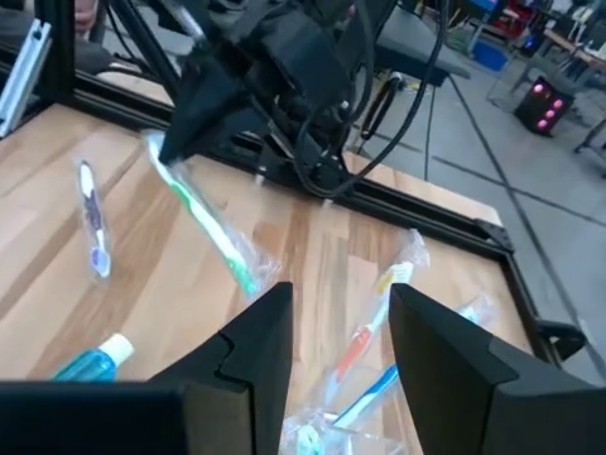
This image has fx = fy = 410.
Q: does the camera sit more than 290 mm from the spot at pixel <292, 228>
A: Yes.
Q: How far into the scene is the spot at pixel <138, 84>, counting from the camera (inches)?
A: 26.6 in.
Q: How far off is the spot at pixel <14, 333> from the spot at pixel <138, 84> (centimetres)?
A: 47.1 cm.
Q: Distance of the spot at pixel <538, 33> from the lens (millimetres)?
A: 5395 mm.
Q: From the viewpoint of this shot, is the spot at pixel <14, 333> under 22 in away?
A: Yes.
